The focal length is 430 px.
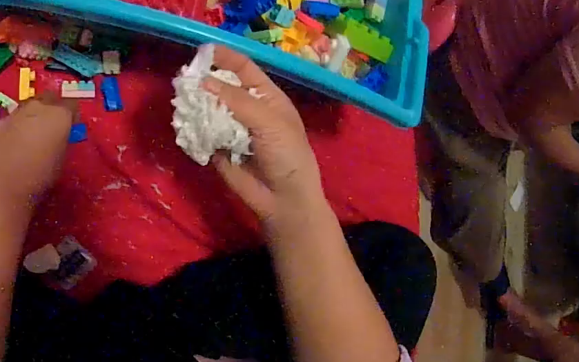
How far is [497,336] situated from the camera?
4.698 feet

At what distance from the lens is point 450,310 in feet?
4.76

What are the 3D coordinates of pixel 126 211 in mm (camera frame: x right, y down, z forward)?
(-158, 29, 393)

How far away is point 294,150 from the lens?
11.14 inches

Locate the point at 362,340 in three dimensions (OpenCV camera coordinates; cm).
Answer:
(6.2, 12.0, 31.6)

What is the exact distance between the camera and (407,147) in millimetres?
545

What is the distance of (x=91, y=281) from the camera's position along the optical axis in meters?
0.39

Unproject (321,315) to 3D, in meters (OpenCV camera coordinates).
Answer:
(0.027, 0.097, 0.304)

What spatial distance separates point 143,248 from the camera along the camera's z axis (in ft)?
1.33

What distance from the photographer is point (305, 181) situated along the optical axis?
0.29 metres

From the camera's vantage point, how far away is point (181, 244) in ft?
1.38

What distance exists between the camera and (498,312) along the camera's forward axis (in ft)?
4.71
